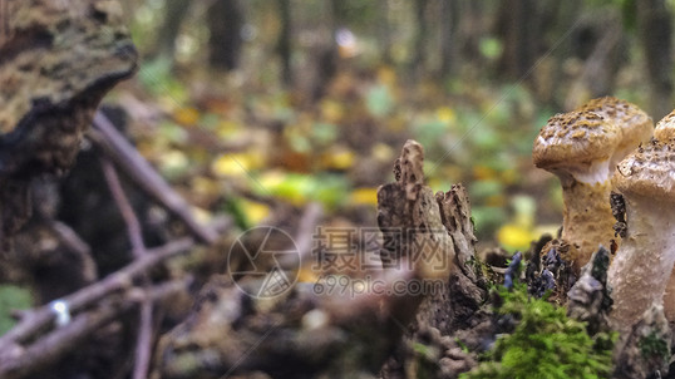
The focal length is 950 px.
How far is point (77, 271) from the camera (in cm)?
36.9
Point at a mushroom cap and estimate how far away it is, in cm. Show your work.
Position in the image: (591, 134)
Opposite edges: (533, 154), (648, 116)
Span in pixels = √((648 - 533)² + (154 - 116)²) = 121 px
True span ≈ 2.9 cm
Depth = focal length × true span / span in pixels = 950 × 2.9 / 121 = 22.8 cm
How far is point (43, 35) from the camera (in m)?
0.188
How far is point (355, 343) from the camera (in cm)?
16.3
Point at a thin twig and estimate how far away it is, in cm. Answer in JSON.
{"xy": [67, 309], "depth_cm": 32.8}
